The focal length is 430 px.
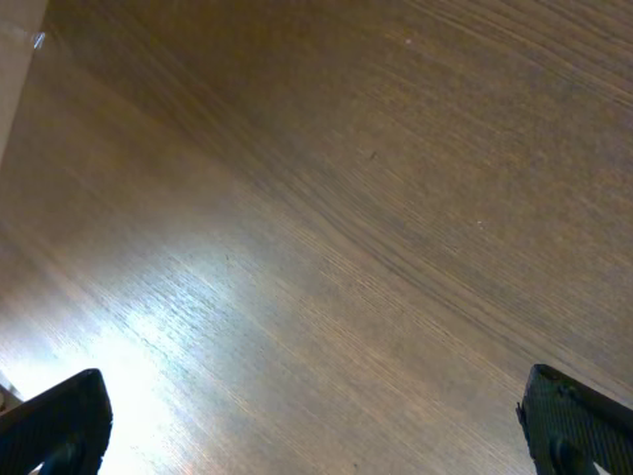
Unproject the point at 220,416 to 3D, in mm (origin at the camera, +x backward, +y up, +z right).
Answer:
(-396, -166, -89)

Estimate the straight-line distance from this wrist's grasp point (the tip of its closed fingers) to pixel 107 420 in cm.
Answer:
4.7

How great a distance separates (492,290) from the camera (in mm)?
290

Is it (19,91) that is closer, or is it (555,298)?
(555,298)

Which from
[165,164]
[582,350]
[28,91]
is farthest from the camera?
[28,91]

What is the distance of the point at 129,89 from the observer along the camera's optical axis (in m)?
0.396

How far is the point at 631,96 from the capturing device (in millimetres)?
248

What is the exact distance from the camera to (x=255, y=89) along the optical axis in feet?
1.132

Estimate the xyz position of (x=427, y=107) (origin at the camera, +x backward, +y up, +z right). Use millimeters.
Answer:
(-294, 90, 77)

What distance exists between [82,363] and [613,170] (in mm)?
514

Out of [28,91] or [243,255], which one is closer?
[243,255]

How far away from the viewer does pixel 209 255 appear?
1.248 ft

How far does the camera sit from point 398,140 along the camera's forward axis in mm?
305

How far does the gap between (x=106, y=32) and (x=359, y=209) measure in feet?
0.972

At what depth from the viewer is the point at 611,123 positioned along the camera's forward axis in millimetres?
253

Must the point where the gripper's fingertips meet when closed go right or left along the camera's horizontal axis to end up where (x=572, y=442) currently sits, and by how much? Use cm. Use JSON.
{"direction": "right", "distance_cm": 4.7}

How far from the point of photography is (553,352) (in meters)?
0.280

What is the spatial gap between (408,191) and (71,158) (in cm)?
34.3

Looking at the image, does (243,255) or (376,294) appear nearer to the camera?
(376,294)

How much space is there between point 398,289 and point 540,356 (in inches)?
4.07

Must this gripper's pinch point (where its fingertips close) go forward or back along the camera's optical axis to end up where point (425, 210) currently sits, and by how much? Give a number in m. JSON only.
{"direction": "forward", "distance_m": 0.208}

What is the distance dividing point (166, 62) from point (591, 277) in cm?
37.0

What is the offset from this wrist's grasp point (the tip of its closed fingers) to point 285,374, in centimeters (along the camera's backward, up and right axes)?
(-26.8, -8.2, -2.6)

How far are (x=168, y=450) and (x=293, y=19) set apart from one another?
416 mm

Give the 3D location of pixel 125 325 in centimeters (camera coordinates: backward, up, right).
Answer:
(-43.1, -8.8, -19.2)

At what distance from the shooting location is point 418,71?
0.966 ft

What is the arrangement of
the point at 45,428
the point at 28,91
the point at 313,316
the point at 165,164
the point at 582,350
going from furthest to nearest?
the point at 28,91 → the point at 165,164 → the point at 313,316 → the point at 582,350 → the point at 45,428
